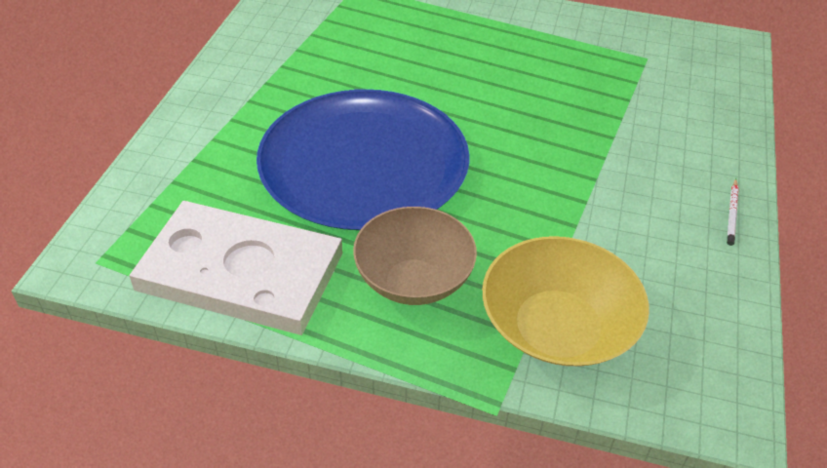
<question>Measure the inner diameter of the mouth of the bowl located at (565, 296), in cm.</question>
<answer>15 centimeters</answer>
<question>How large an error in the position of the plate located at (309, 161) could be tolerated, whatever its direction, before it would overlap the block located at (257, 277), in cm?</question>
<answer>2 centimeters</answer>
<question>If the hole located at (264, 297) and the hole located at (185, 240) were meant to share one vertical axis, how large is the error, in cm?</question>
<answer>12 centimeters</answer>
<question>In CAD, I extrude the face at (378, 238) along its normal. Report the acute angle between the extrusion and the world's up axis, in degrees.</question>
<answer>57°</answer>
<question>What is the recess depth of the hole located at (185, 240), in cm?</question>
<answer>1 centimeter</answer>
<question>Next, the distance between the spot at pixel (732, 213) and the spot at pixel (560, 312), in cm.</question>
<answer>26 centimeters</answer>
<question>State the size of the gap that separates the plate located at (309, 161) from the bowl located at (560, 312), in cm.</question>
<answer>11 centimeters</answer>
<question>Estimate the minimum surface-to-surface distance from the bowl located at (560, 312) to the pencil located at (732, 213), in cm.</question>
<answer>16 centimeters</answer>
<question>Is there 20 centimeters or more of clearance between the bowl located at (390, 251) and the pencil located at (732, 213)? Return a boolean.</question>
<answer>true</answer>
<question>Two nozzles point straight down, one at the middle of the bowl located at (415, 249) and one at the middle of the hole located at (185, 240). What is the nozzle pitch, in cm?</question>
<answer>24 centimeters</answer>
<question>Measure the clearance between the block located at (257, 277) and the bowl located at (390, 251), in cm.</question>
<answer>3 centimeters</answer>
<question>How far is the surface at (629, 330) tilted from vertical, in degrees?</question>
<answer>39°</answer>
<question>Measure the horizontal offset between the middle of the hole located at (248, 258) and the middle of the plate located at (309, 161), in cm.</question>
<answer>21 centimeters</answer>
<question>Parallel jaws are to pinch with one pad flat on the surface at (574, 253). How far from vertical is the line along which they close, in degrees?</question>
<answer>54°</answer>
